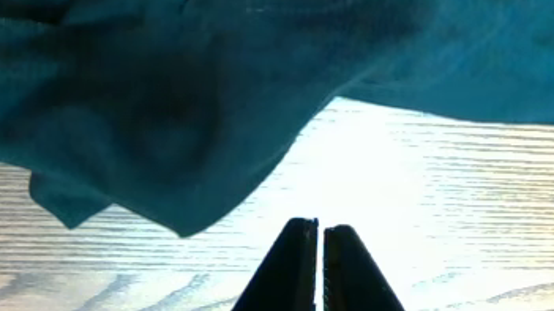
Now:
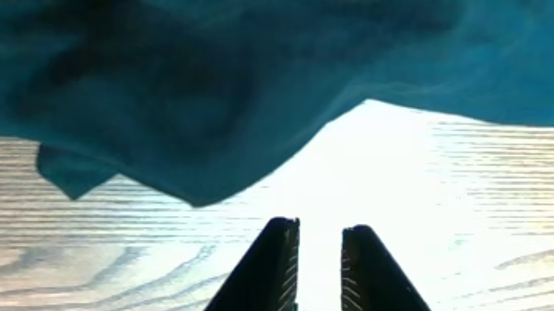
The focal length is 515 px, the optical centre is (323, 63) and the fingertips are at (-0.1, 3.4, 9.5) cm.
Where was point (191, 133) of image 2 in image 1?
[165, 161]
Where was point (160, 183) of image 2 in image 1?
[142, 212]
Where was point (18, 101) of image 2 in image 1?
[3, 128]
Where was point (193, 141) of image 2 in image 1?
[165, 170]
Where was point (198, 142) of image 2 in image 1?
[169, 172]
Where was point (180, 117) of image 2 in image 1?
[155, 146]
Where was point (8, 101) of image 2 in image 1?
out of view
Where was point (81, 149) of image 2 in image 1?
[61, 176]
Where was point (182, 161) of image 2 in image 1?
[156, 192]
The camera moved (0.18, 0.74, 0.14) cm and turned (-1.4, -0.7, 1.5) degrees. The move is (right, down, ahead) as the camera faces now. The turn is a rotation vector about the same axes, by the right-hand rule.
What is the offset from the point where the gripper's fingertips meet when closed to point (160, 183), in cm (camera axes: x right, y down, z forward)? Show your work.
In image 1: (142, 212)
Lens distortion: small
With the camera's turn undone = (142, 212) rotated by (1.4, 0.7, -1.5) degrees = (154, 202)
Shift in y = 202 - 183 = 19 px
Pixels from centre = 202 - 63 = 139 px
Depth = (focal length · move down - pixels from centre · move ahead) / shift = (515 · 0.74 - 139 · 0.14) / 19 = (381.1 - 19.46) / 19 = 361.64 / 19 = 19.0 cm
Right of the camera = (x - centre x) · depth / focal length = (160 - 323) · 19.0 / 515 = -6.0 cm
Down from the camera = (y - centre y) · depth / focal length = (183 - 63) · 19.0 / 515 = 4.4 cm
Offset = (right, down, depth) - fingertips = (-6.0, 4.4, 19.0) - (-0.1, 3.4, 9.5) = (-5.9, 1.0, 9.5) cm
Between the fingers? no
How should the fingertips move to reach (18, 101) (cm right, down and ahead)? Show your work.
In image 1: (3, 128)
Lens distortion: small
With the camera's turn undone = (3, 128) rotated by (1.4, 0.7, -1.5) degrees = (14, 123)
Shift in y = 123 - 101 = 22 px
Pixels from centre = 123 - 63 = 60 px
Depth = (focal length · move down - pixels from centre · move ahead) / shift = (515 · 0.74 - 60 · 0.14) / 22 = (381.1 - 8.4) / 22 = 372.7 / 22 = 16.9 cm
Right of the camera = (x - centre x) · depth / focal length = (18 - 323) · 16.9 / 515 = -10.0 cm
Down from the camera = (y - centre y) · depth / focal length = (101 - 63) · 16.9 / 515 = 1.2 cm
Offset = (right, down, depth) - fingertips = (-10.0, 1.2, 16.9) - (-0.1, 3.4, 9.5) = (-9.9, -2.2, 7.4) cm
Between the fingers? no
